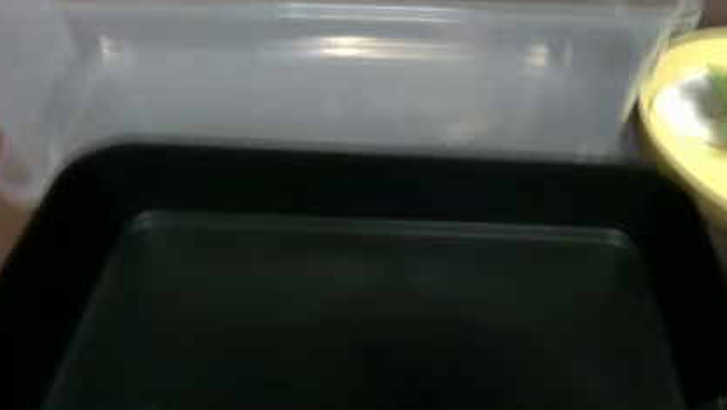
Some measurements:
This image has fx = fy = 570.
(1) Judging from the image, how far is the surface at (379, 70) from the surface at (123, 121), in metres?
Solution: 0.114 metres
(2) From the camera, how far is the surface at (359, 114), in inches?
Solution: 10.2 inches
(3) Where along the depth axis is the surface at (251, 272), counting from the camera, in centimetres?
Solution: 25.9 centimetres
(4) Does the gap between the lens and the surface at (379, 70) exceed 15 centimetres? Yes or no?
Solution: yes
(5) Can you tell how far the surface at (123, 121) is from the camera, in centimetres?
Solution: 26.2 centimetres
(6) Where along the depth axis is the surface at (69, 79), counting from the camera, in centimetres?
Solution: 24.6 centimetres
